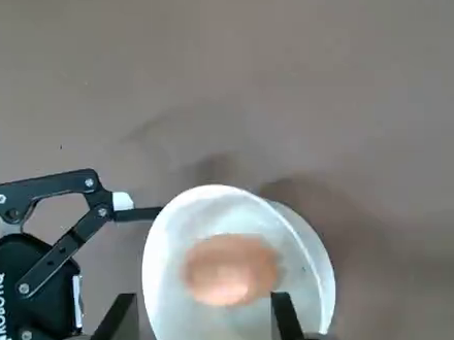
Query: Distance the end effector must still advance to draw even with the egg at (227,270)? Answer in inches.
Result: The gripper's remaining advance to be level with the egg at (227,270) is 2.3 inches.
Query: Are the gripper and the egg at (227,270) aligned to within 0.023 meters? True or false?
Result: true
